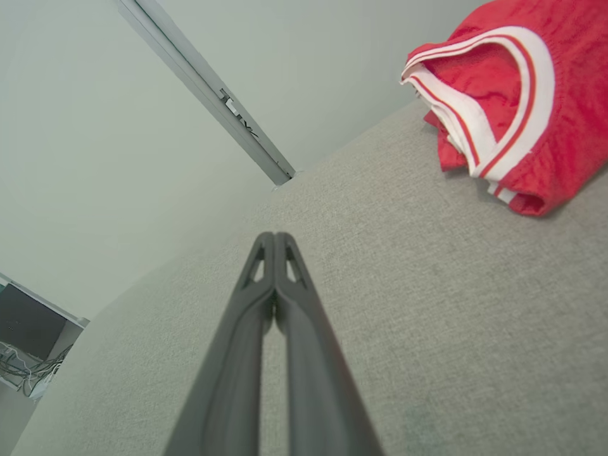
Q: Determine the additional camera distance of the spot at pixel <143, 199> over the spot at pixel <482, 63>. I need it in meters. No need to be exact. Reply in plain English.
A: 0.58 m more distance.
Q: Which object lies further away from the lens, the spot at pixel <106, 194> or the spot at pixel <287, 104>? Reply in plain English.
A: Looks like the spot at pixel <106, 194>.
Q: Which is further off, the spot at pixel <592, 226> or the spot at pixel <347, 150>? Reply in plain English.
A: Looks like the spot at pixel <347, 150>.
Q: Does the gap between the lens and the spot at pixel <426, 424> exceed 0.31 m?
A: no
Q: Find the real distance, not the image one, between the spot at pixel <426, 424> and the spot at pixel <287, 104>. I need it in meters. No need to be exact. Reply in plain English.
A: Somewhere around 0.65 m.
